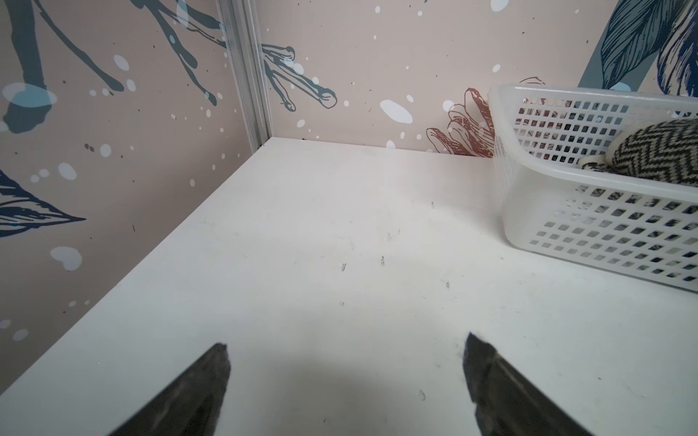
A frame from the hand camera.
* **approach-axis distance from the gripper tips to the basket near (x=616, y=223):** 11.1 cm
* **the basket lateral offset from jaws:** right 21.9 cm
